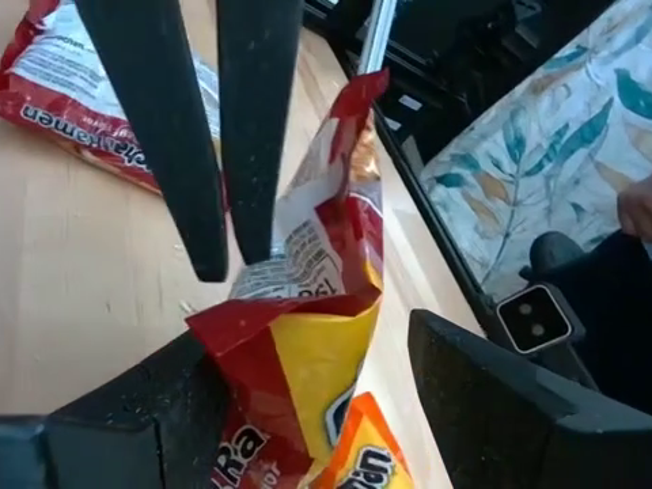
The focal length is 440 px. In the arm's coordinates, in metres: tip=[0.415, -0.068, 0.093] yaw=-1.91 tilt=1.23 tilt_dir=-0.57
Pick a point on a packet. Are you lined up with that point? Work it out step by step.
Packet: at (48, 93)
Spot straight below the gripper: (172, 456)
Gap right in the picture ≈ -0.101 m
Gap up in the picture ≈ 0.133 m
Picture right, in the arm's axes = (cos(yaw), sin(yaw)) = (cos(-1.91), sin(-1.91)) = (-0.333, -0.943)
Picture up, in the arm's axes = (-sin(yaw), cos(yaw)) = (0.943, -0.333)
Move = gap right × picture right + gap up × picture up = -0.101 × (-0.333, -0.943) + 0.133 × (0.943, -0.333) = (0.159, 0.051) m
Target = tip + move = (0.415, -0.068) + (0.159, 0.051) = (0.574, -0.017) m
Length of the move = √(0.159² + 0.051²) = 0.167 m
Lined up (within 0.02 m)? 0.167 ≥ 0.02, so no
